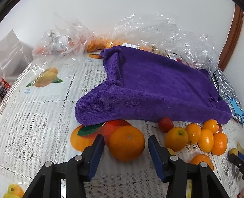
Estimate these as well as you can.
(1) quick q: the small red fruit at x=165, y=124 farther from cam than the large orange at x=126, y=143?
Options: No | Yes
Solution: Yes
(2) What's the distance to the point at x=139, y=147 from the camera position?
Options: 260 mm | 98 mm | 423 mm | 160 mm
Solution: 98 mm
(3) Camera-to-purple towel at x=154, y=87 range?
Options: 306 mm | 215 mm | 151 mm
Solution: 215 mm
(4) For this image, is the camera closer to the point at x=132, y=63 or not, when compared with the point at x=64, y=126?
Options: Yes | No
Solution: No
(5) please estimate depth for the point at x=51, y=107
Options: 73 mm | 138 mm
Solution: 138 mm
